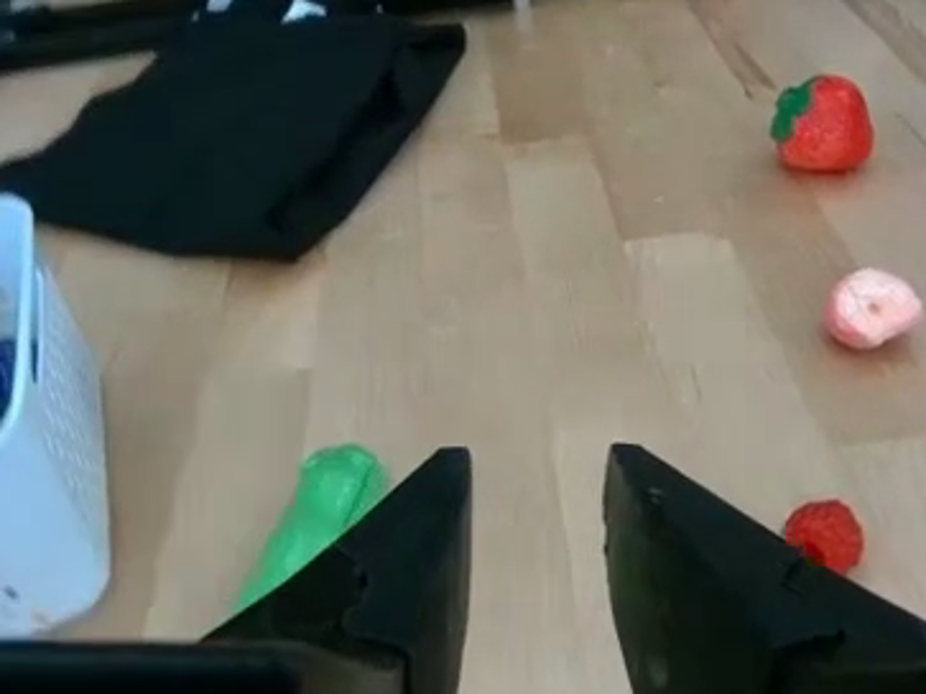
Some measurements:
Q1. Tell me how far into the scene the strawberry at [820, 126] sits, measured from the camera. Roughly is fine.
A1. It's roughly 38 centimeters from the lens.

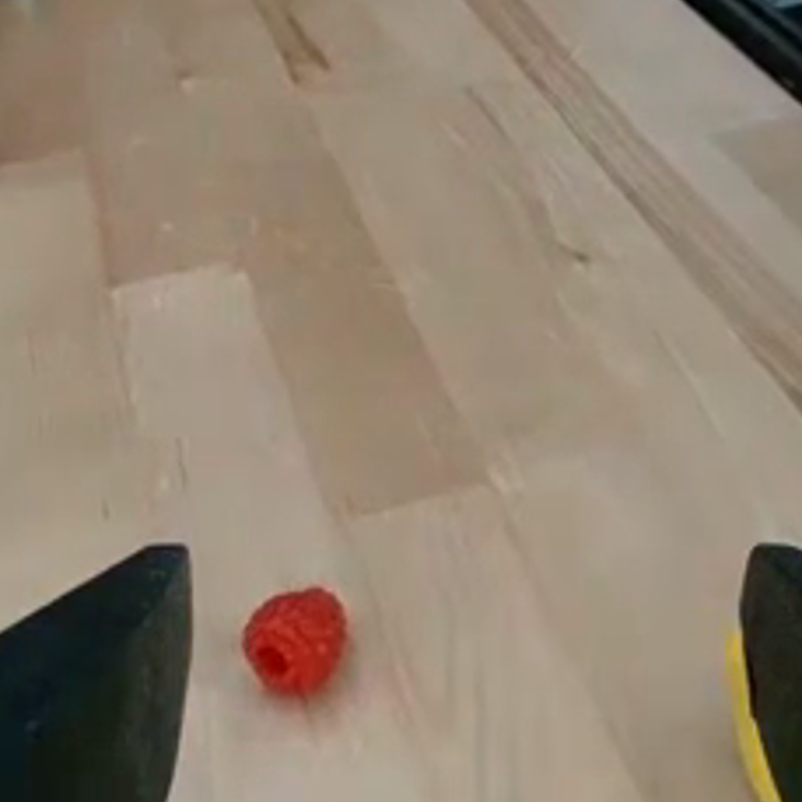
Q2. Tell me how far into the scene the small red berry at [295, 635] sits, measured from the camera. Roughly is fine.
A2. It's roughly 27 centimeters from the lens.

